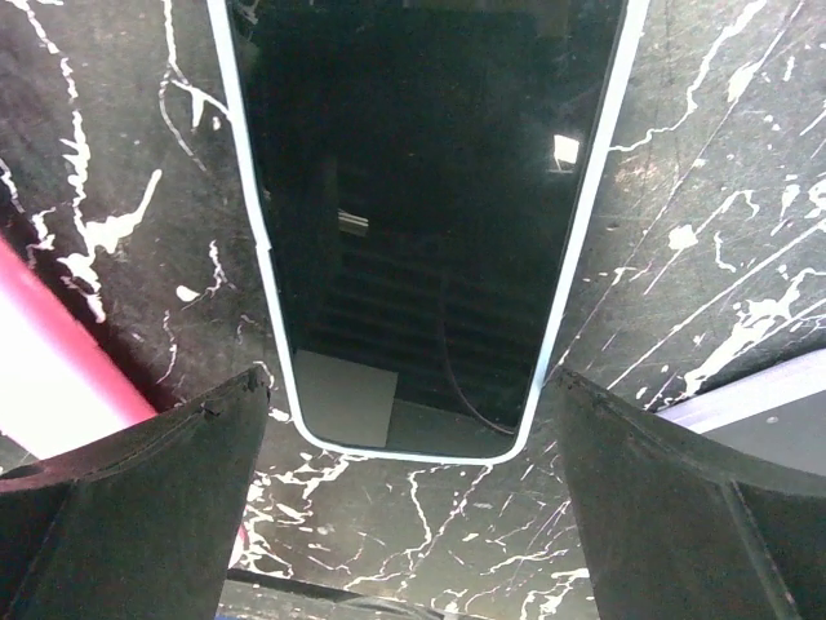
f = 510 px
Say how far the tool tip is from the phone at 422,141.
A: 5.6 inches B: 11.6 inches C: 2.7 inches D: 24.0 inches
C
